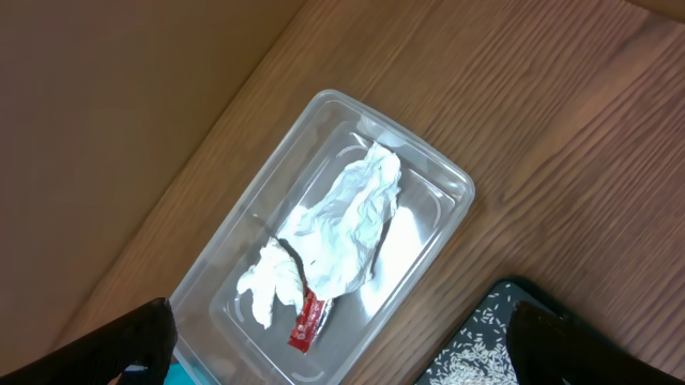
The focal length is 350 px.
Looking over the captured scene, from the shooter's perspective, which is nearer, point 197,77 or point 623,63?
point 623,63

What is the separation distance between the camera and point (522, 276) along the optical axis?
0.361m

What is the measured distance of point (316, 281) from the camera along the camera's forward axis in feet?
1.289

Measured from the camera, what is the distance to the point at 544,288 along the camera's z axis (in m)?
0.355

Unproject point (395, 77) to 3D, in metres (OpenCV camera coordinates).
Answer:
(0.071, -0.145, 0.442)

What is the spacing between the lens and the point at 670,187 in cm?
33.6

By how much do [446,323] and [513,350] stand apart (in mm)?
313

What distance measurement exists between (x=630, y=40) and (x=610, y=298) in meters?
0.272

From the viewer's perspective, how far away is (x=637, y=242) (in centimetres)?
33.7

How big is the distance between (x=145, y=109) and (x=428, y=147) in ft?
1.117

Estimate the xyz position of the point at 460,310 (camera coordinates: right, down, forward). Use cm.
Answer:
(13.2, 13.0, 37.6)

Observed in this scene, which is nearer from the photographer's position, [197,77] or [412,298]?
[412,298]

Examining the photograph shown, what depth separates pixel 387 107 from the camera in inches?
17.27

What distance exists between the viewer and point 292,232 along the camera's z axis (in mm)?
439

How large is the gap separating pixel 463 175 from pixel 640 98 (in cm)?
21.1

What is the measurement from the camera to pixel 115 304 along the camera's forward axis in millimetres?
520

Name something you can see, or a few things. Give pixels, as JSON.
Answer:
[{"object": "clear plastic tub", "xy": [460, 182]}]
